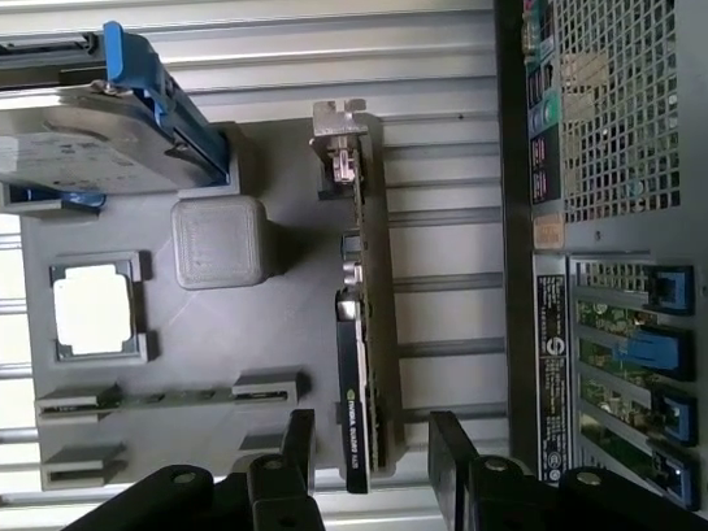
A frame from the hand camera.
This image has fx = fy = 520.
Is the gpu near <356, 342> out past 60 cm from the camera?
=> no
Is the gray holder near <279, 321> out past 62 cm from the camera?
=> no
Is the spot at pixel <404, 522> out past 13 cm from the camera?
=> yes
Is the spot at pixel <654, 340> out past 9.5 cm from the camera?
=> yes
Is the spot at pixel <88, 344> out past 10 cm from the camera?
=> yes
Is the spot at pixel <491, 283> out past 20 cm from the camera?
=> yes
